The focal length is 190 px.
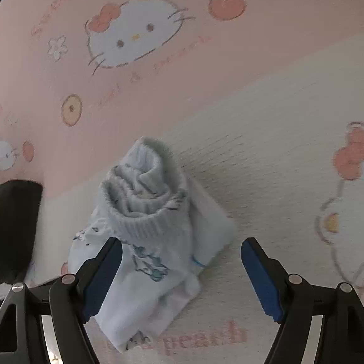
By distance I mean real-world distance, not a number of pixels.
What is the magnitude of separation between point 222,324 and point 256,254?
0.070 meters

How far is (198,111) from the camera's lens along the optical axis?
179mm

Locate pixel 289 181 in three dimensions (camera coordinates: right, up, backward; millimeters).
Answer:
(76, 0, -121)

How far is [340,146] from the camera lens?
10.6 cm

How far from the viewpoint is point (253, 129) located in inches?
5.76

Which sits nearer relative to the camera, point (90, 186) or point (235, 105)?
point (235, 105)

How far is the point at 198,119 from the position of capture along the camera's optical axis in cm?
17.7

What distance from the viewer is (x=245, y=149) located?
5.71 inches

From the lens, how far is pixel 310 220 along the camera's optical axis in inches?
4.16

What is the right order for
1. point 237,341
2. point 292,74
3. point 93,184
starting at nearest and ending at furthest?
point 237,341
point 292,74
point 93,184

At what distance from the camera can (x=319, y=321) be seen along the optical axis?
3.12 inches

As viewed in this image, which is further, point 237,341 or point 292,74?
point 292,74

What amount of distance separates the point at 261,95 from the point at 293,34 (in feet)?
0.378

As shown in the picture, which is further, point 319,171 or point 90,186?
point 90,186

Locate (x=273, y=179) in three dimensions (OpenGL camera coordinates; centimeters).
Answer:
(6.5, 0.2, -12.7)

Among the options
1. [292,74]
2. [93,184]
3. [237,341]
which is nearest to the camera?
[237,341]

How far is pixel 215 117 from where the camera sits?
0.552ft

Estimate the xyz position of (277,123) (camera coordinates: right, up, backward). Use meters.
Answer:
(0.077, 0.047, -0.137)

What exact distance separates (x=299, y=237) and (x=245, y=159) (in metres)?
0.071

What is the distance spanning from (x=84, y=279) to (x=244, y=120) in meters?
0.159

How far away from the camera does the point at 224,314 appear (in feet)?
0.369

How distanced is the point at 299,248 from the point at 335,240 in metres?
0.027

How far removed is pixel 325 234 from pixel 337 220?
0.013 meters
